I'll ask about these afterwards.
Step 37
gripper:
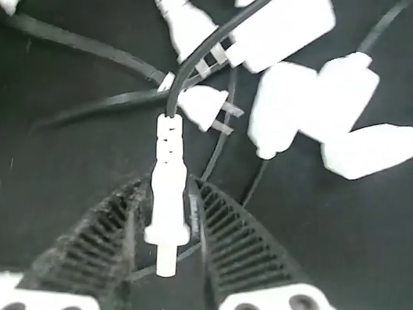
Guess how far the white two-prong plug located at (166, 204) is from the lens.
~126 millimeters.
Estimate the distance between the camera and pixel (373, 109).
~249 millimeters.
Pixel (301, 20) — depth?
~203 millimeters.
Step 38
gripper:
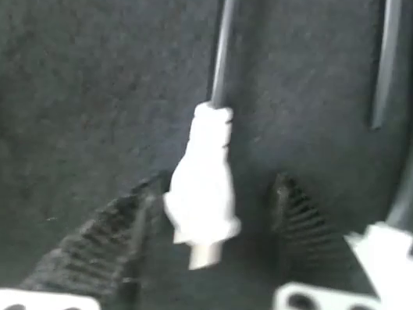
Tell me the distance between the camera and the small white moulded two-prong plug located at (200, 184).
~114 millimeters.
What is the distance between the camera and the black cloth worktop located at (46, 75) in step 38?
~107 millimeters.
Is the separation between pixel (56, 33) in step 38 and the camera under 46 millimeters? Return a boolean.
False
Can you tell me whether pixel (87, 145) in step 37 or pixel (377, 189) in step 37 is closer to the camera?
Pixel (87, 145) in step 37.
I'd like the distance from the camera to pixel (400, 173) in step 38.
~118 millimeters.
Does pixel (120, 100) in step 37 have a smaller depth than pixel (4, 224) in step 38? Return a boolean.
False
